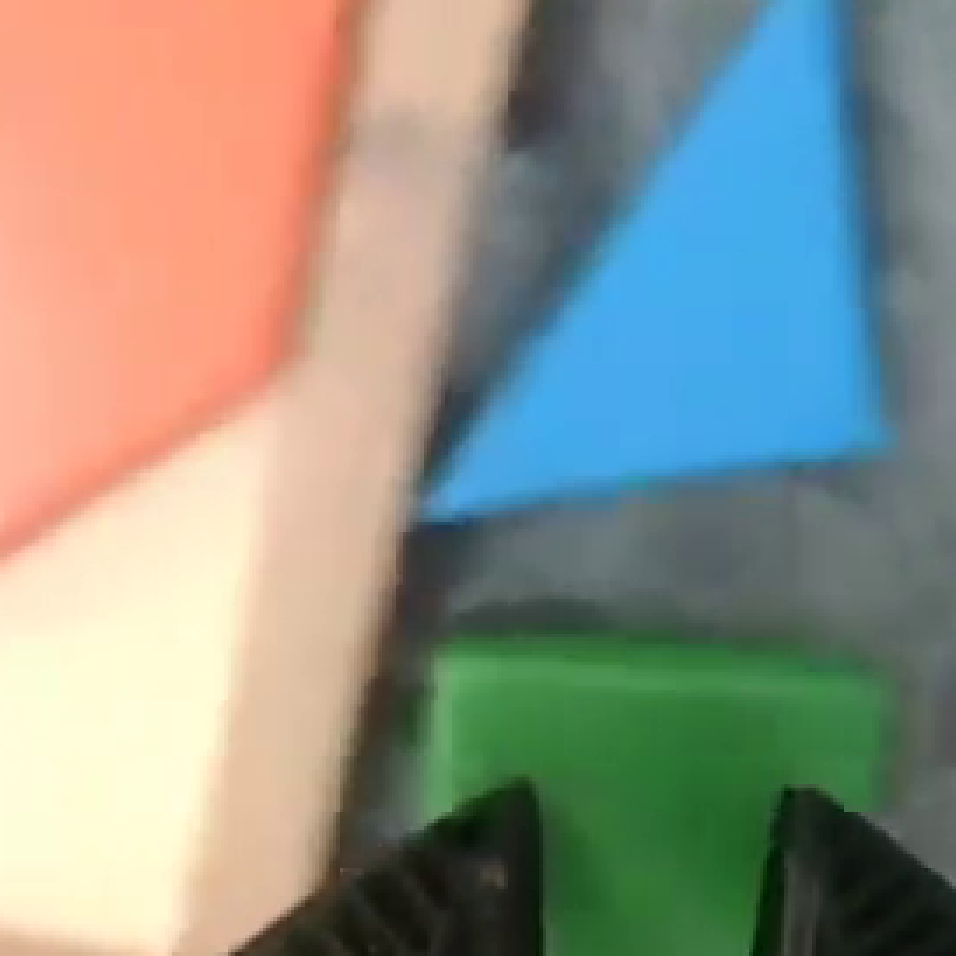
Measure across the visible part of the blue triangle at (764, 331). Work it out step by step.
Physical size ≈ 2.3 cm
Edges: (611, 224), (883, 415)
Apparent size = sqrt((883 - 611)^2 + (415 - 224)^2) = 332 px
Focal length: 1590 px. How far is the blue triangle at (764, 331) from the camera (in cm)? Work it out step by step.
Depth = focal length * physical size / apparent size = 1590 * 2.3 / 332 = 11.0 cm
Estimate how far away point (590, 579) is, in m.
0.123
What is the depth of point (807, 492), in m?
0.121
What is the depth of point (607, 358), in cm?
11.0
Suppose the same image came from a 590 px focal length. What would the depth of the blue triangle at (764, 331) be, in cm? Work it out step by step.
Depth = focal length * physical size / apparent size = 590 * 2.3 / 332 = 4.1 cm
